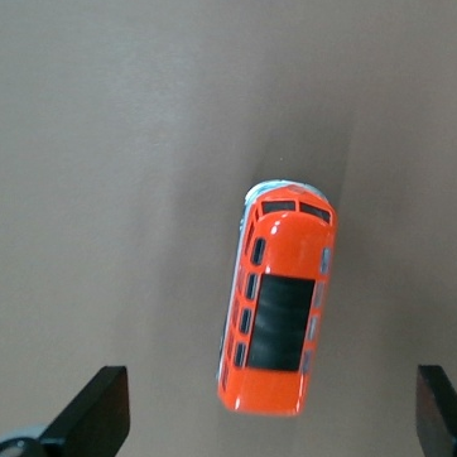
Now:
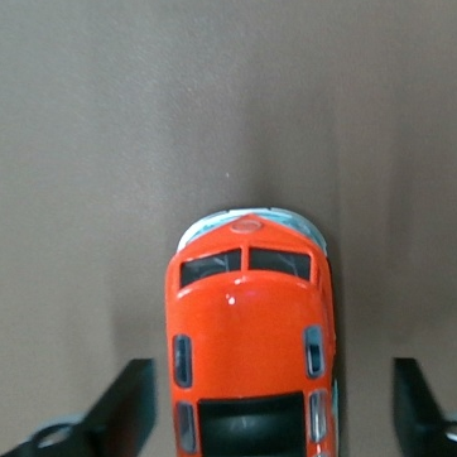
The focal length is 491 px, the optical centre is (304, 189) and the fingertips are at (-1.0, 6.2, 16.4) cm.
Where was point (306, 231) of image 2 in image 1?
[326, 200]
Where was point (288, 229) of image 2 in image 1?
[318, 196]
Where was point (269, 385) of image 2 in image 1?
[300, 273]
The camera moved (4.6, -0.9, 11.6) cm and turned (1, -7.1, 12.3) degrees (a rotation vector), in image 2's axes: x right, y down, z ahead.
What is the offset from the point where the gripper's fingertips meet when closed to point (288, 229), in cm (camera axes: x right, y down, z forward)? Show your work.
Same point in image 1: (318, 196)
Lens distortion: small
Corrected for the turn = (318, 196) rotated by (-1, 7.1, -12.3) degrees = (381, 195)
Disparity in x = 381 - 288 = 93 px
Pixels from centre = 381 - 304 = 77 px
Depth = (focal length × move right - pixels from centre × move ahead) / disparity = (491 × 4.6 - 77 × 11.6) / 93 = (2258.6 - 893.2) / 93 = 1365.4 / 93 = 14.7 cm
Right of the camera = (x - centre x) × depth / focal length = (288 - 304) × 14.7 / 491 = -0.5 cm
Down from the camera = (y - centre y) × depth / focal length = (229 - 189) × 14.7 / 491 = 1.2 cm
From the fingertips = (right, down, depth) - fingertips = (-0.5, 1.2, 14.7) - (-1.0, 6.2, 16.4) = (0.5, -5.0, -1.7) cm
Would the fingertips close on that exact spot? no
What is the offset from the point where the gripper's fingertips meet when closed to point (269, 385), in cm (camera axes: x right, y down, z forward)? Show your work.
Same point in image 1: (300, 273)
Lens distortion: small
Corrected for the turn = (300, 273) rotated by (-1, 7.1, -12.3) degrees = (380, 275)
Disparity in x = 380 - 269 = 111 px
Pixels from centre = 380 - 304 = 76 px
Depth = (focal length × move right - pixels from centre × move ahead) / disparity = (491 × 4.6 - 76 × 11.6) / 111 = (2258.6 - 881.6) / 111 = 1377 / 111 = 12.4 cm
Right of the camera = (x - centre x) × depth / focal length = (269 - 304) × 12.4 / 491 = -0.9 cm
Down from the camera = (y - centre y) × depth / focal length = (385 - 189) × 12.4 / 491 = 4.9 cm
From the fingertips = (right, down, depth) - fingertips = (-0.9, 4.9, 12.4) - (-1.0, 6.2, 16.4) = (0.1, -1.3, -4.0) cm
Would the fingertips close on that exact spot? maybe
